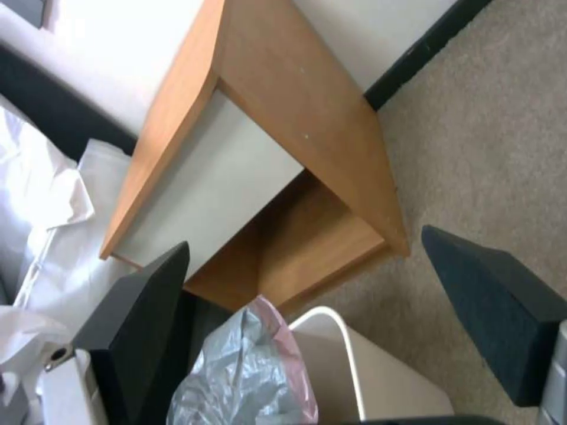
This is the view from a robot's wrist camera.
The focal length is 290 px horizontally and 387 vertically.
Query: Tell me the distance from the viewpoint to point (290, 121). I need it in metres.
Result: Around 0.405 metres.
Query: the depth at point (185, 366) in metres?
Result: Around 0.651 metres.
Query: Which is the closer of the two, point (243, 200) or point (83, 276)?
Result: Point (243, 200).
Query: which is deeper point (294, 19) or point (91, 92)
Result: Point (91, 92).
